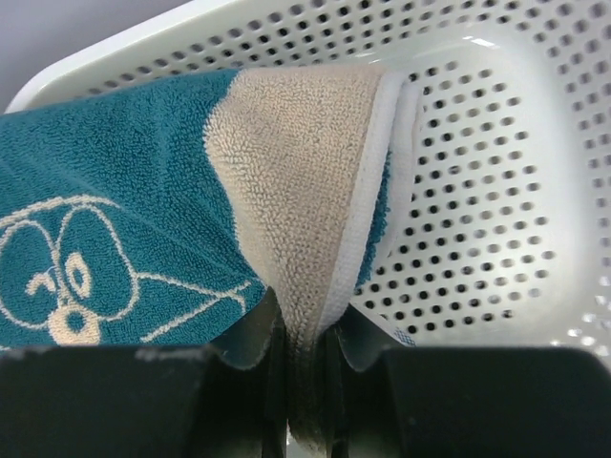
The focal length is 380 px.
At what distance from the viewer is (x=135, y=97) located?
0.170 meters

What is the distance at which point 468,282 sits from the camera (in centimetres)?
22.9

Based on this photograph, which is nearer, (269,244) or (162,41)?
(269,244)

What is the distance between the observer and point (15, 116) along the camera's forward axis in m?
0.188

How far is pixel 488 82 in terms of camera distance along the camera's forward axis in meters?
0.214

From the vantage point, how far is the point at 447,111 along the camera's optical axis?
8.67 inches

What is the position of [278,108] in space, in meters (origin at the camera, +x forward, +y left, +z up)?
(0.119, 0.010, 0.040)

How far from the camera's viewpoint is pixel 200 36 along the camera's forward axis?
0.618 ft

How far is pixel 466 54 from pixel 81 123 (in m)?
0.209

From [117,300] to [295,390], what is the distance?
11.8cm

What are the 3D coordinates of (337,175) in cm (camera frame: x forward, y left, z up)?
(10.4, -0.8, 1.6)

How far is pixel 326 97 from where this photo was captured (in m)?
0.115

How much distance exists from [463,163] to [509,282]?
77 millimetres

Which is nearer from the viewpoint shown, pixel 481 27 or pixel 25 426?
pixel 25 426

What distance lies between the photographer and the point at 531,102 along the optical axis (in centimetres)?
21.0

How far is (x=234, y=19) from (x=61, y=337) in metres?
0.180

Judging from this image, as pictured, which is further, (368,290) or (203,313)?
(368,290)
